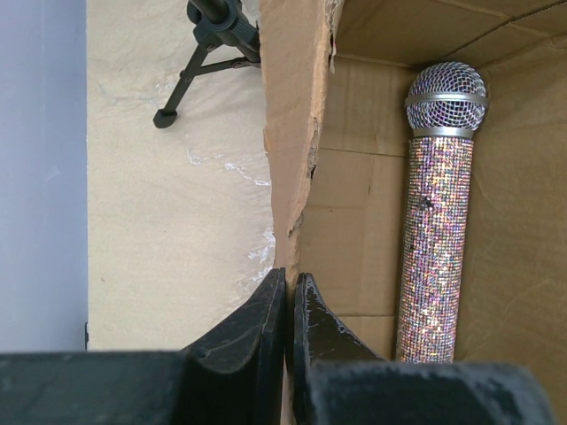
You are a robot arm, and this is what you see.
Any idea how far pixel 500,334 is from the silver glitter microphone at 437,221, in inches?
3.1 inches
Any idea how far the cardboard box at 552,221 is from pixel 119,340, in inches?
14.3 inches
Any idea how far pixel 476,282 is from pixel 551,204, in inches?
2.9 inches
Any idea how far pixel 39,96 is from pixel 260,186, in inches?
8.6 inches
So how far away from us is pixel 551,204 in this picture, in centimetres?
19.3 centimetres
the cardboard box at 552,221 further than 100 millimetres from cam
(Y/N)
Y
